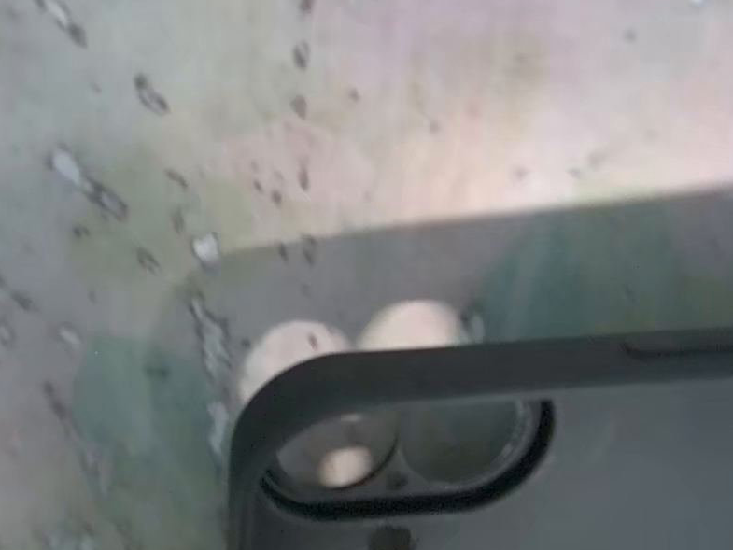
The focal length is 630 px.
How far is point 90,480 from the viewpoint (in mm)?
82

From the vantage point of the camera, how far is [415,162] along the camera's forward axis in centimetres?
8.9

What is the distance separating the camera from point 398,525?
4.03 inches

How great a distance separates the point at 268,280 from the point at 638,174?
0.058 meters

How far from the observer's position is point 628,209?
0.349 feet

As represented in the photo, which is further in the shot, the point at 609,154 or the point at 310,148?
the point at 609,154

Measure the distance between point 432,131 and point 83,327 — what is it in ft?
0.172

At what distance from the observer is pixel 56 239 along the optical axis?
0.232ft

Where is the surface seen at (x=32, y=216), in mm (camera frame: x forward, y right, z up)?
(69, -40, 7)

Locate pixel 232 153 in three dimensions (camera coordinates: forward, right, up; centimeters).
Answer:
(7.7, -1.8, 1.4)

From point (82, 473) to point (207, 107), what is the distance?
5.0 cm

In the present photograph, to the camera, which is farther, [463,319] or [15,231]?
[463,319]

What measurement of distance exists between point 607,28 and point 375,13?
1.34 inches

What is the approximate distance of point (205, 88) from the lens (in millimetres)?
73

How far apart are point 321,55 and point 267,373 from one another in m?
0.041

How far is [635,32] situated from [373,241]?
45mm

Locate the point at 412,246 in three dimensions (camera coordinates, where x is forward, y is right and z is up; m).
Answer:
(0.093, 0.005, 0.003)

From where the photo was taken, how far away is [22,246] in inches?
2.73

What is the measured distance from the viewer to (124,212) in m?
0.074

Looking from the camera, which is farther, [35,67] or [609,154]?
[609,154]

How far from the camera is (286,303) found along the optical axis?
8.7cm
